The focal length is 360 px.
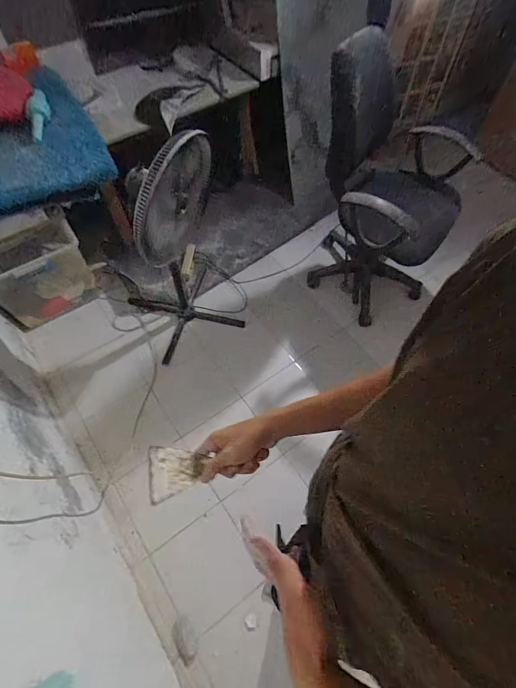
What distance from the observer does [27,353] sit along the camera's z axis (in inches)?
62.71

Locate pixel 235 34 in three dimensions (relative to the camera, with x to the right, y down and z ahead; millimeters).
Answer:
(-107, -1485, 1731)

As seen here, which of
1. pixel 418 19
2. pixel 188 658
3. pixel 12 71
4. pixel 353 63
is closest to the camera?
pixel 353 63

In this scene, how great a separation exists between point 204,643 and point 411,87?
196.9 cm

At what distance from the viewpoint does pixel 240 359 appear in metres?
1.745

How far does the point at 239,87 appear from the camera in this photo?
74.78 inches

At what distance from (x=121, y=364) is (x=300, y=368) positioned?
0.824m

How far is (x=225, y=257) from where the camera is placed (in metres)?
1.873

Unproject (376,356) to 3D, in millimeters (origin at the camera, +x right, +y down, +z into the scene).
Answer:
(551, 60, 1676)

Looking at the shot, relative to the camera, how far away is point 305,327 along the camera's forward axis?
1.738 m

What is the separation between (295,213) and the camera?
203.8 centimetres

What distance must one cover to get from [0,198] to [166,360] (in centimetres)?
88.4

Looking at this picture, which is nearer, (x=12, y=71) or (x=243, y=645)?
(x=243, y=645)

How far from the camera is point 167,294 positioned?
176.4 cm

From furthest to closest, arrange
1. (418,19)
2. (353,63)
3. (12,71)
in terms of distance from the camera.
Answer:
1. (12,71)
2. (418,19)
3. (353,63)

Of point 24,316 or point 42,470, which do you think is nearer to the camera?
point 42,470

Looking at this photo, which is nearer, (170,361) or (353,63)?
(353,63)

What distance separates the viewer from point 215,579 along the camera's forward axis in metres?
1.289

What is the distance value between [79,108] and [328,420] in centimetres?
172.6

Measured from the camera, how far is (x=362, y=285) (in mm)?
1744

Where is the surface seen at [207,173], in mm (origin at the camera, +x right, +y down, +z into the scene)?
(-209, -707, 1496)

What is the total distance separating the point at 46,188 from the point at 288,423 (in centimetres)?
142.6

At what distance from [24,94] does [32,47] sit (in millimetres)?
415
